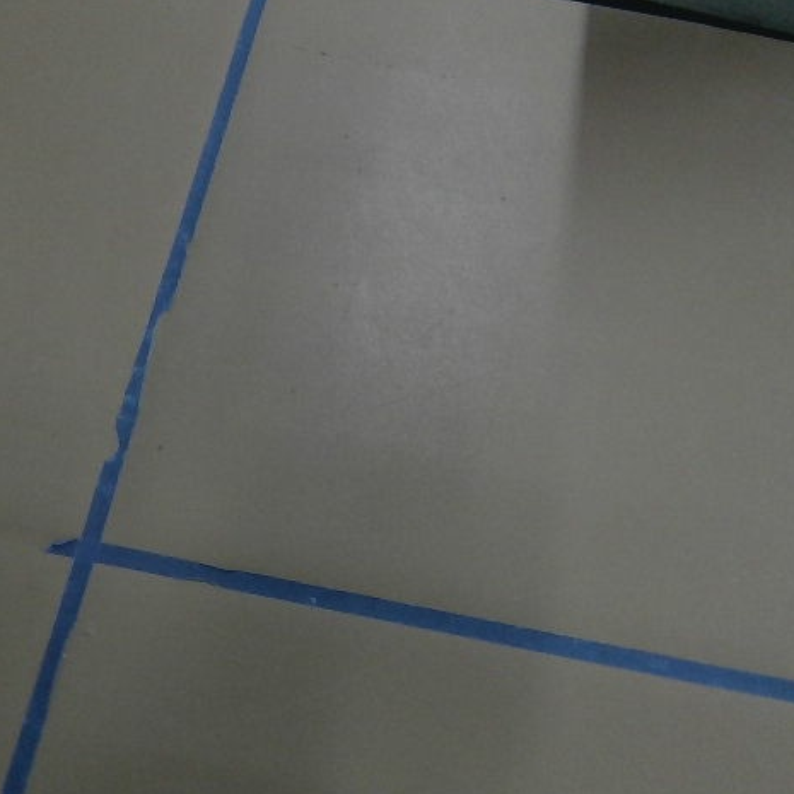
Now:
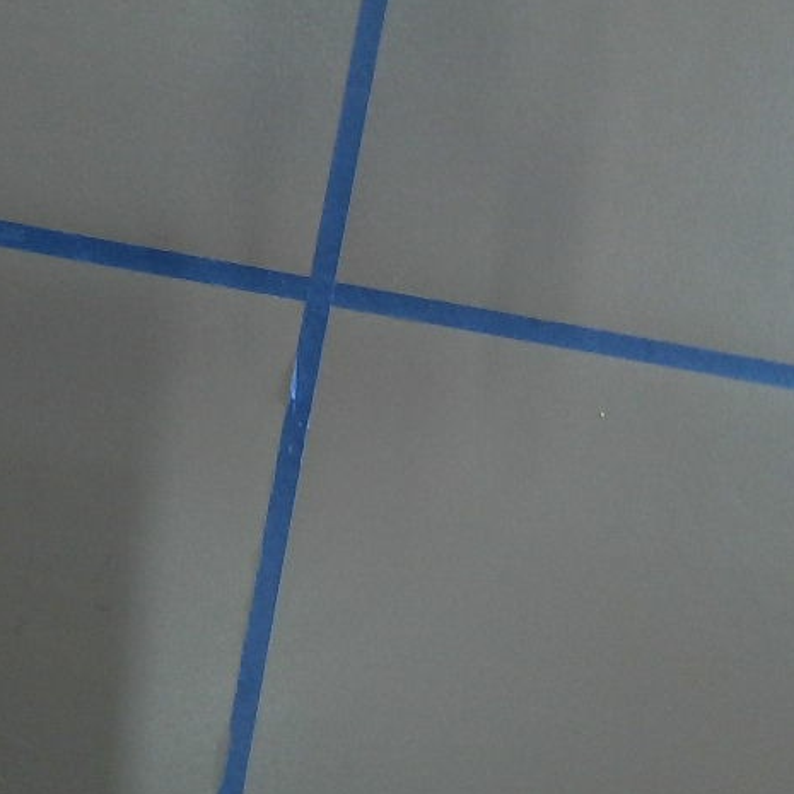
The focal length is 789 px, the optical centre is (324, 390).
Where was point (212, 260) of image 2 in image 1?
out of view
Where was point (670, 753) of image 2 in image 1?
out of view
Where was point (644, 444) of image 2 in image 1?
out of view
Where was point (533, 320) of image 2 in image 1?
out of view
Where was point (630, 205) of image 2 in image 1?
out of view
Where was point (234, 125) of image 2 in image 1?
out of view
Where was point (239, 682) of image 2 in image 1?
out of view
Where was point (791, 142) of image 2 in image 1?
out of view
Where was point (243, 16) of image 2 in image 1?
out of view
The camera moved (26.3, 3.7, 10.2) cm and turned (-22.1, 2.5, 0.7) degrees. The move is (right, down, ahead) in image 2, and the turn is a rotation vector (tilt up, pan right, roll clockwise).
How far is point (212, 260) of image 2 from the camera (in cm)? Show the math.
In image 1: out of view, so can't triangulate
Depth by eye ≈ 31.1 cm
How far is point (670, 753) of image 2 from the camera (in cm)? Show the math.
In image 1: out of view, so can't triangulate
Depth by eye ≈ 33.9 cm
